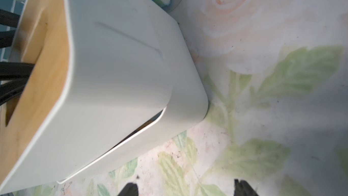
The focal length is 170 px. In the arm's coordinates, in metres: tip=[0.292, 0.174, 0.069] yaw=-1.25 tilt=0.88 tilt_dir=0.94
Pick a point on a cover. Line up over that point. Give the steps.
Cover: at (107, 51)
Going straight down, the gripper lands at: (224, 169)
Error right in the picture ≈ -0.011 m
Error up in the picture ≈ 0.062 m
Picture right, in the arm's axes = (cos(yaw), sin(yaw)) = (cos(-1.25), sin(-1.25)) = (0.315, -0.949)
Picture up, in the arm's axes = (-sin(yaw), cos(yaw)) = (0.949, 0.315)
Move = error right · picture right + error up · picture up = -0.011 · (0.315, -0.949) + 0.062 · (0.949, 0.315) = (0.055, 0.030) m
Target = tip + move = (0.292, 0.174) + (0.055, 0.030) = (0.347, 0.204) m
Length of the move = √(0.055² + 0.030²) = 0.063 m
Lined up already (within 0.02 m)? 0.063 ≥ 0.02, so no
